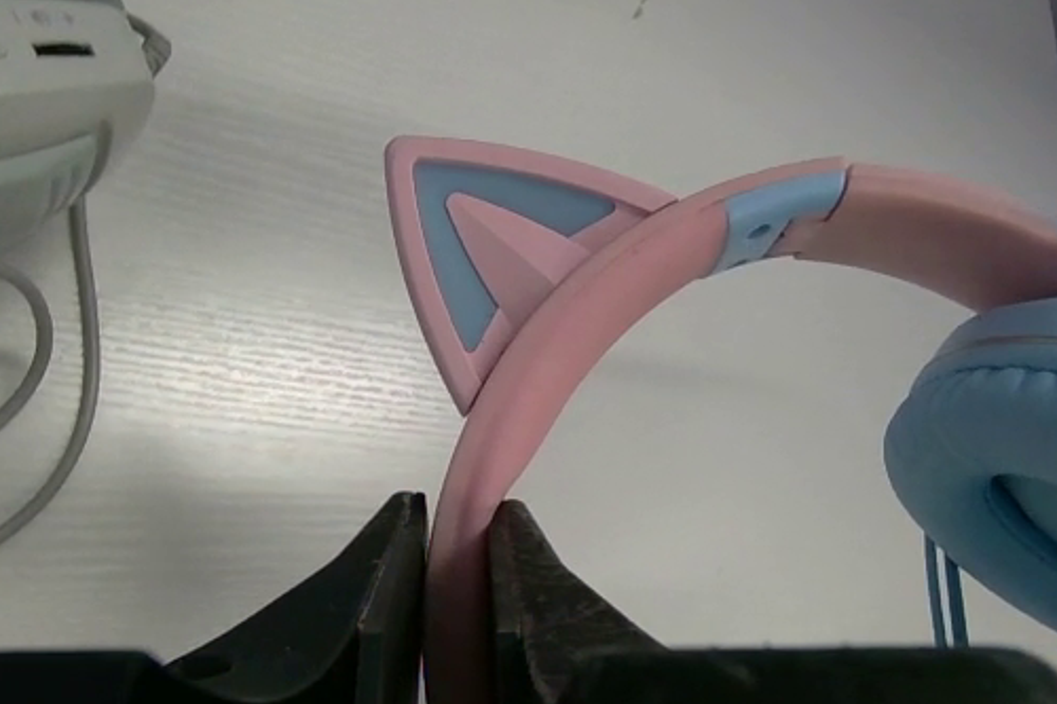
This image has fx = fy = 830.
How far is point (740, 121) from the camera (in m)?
0.422
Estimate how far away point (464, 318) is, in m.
0.140
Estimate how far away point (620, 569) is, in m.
0.331
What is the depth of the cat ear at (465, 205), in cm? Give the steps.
Actual span ~ 3.7 cm
Opposite edges: (397, 139), (551, 288)
Span in pixels = sqrt((551 - 397)**2 + (288 - 139)**2) = 214 px
Distance = focal length * actual span / span in pixels = 830 * 3.7 / 214 = 14.4 cm
